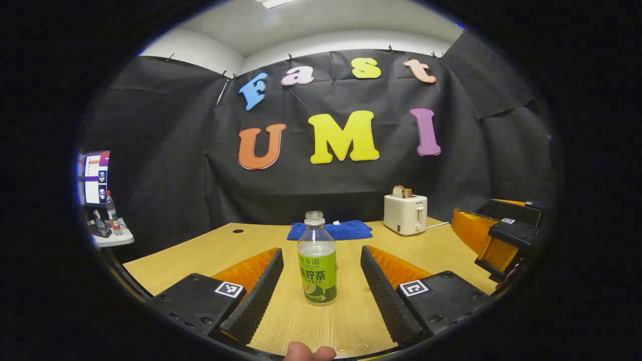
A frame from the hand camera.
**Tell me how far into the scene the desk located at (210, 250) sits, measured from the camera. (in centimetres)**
Depth: 39.8 centimetres.

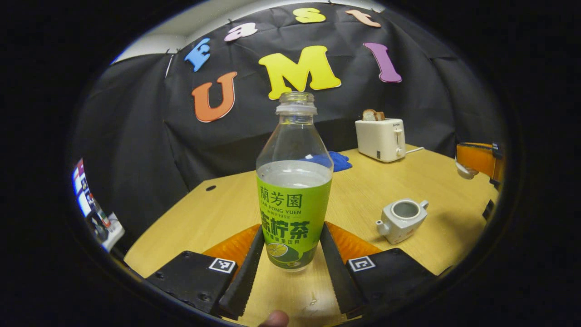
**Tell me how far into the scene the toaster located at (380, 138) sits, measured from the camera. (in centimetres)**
Depth: 41.0 centimetres.

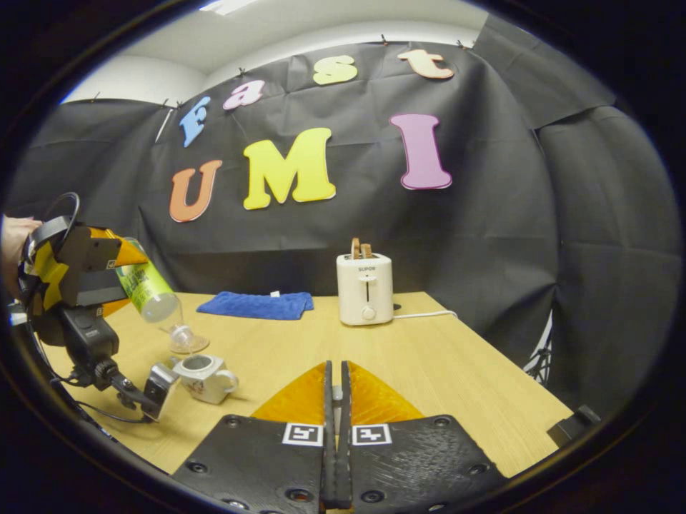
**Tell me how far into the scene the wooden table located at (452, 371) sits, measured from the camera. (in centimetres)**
Depth: 26.4 centimetres.

